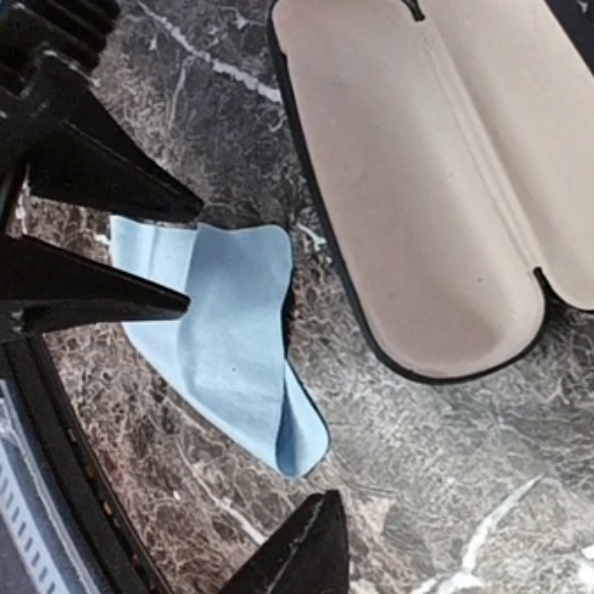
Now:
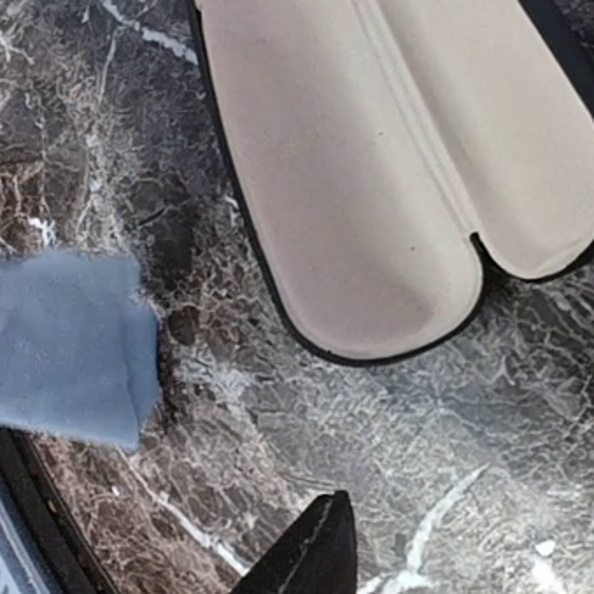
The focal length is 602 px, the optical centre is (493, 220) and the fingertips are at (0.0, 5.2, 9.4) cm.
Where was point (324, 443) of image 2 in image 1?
[389, 454]
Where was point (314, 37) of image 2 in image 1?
[389, 82]
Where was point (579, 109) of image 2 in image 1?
out of view
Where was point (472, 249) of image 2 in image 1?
[535, 282]
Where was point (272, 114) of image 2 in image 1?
[355, 153]
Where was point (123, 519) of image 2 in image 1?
[182, 522]
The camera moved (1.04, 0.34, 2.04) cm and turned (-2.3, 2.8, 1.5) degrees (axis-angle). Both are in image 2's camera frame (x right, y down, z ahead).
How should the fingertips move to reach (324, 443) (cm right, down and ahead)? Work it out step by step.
In image 1: (389, 454)
Lens distortion: too large to triangulate
Depth: about 18.4 cm
Right of the camera: about -5.6 cm
Down from the camera: about 7.4 cm
From the fingertips = (right, down, depth) - fingertips = (-5.6, 7.4, 18.4) - (0.0, 5.2, 9.4) = (-5.6, 2.2, 9.0) cm
Would the fingertips close on that exact spot? no
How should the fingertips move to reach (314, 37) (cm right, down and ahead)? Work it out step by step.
In image 1: (389, 82)
Lens distortion: too large to triangulate
Depth: about 18.7 cm
Right of the camera: about -5.9 cm
Down from the camera: about -6.0 cm
From the fingertips = (right, down, depth) - fingertips = (-5.9, -6.0, 18.7) - (0.0, 5.2, 9.4) = (-5.9, -11.2, 9.3) cm
Would the fingertips close on that exact spot? no
